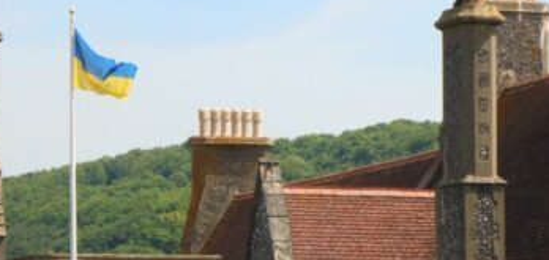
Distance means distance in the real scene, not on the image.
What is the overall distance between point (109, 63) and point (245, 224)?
7.63 metres

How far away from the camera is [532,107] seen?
53451mm

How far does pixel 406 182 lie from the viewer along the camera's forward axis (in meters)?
57.7

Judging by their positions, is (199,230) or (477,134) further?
(199,230)

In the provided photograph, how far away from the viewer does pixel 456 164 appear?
48745mm

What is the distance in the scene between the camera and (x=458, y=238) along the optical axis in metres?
48.7

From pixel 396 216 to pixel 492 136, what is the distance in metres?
4.75

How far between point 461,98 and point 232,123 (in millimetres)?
19124

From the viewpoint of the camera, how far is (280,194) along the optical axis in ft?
170

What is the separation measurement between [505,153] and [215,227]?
12864 millimetres

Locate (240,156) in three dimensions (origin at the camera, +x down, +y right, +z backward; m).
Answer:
(0.64, -0.80, -67.11)

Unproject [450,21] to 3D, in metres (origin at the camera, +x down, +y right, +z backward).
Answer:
(-1.89, 3.06, -49.16)

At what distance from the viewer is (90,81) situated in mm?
54271

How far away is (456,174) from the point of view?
160 feet

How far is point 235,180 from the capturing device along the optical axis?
2635 inches

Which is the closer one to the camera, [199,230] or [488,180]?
[488,180]

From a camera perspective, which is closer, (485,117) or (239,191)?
(485,117)

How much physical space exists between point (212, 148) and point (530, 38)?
9058 millimetres

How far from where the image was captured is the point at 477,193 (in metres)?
48.5

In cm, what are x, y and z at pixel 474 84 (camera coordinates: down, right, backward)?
(-79, 343, -4855)

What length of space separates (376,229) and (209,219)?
1429 cm
